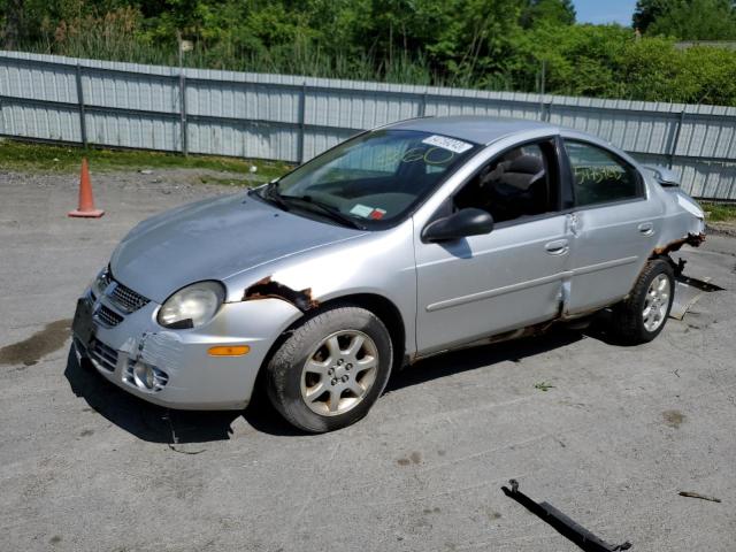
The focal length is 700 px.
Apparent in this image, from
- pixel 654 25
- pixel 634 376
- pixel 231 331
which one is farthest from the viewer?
pixel 654 25

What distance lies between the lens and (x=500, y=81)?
16172 mm

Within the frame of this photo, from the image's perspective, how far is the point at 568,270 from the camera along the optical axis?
4586 millimetres

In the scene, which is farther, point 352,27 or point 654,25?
point 654,25

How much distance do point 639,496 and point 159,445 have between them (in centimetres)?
243

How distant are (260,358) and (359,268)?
69 centimetres

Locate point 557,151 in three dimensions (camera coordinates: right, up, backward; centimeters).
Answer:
(123, 81, -458)

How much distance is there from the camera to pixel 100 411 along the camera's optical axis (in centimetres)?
392

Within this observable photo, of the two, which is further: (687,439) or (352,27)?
(352,27)

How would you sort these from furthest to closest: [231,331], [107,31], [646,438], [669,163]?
[107,31] > [669,163] > [646,438] > [231,331]

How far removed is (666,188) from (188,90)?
9611mm

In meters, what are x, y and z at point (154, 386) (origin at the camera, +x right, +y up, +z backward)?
(-1.04, -0.54, -3.42)

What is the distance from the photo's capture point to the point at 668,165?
1246cm

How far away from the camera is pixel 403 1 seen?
16.3 metres

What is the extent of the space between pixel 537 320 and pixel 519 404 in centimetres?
58

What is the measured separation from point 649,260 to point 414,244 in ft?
7.58

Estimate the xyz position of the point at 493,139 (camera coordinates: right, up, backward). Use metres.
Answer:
(0.78, 0.84, -4.36)

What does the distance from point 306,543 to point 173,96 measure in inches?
452

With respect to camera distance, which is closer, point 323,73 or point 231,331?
point 231,331

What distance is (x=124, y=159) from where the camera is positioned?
41.6ft

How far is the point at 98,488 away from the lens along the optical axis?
10.7 ft

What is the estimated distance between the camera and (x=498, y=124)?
4699 mm

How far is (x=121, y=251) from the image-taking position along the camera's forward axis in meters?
4.10
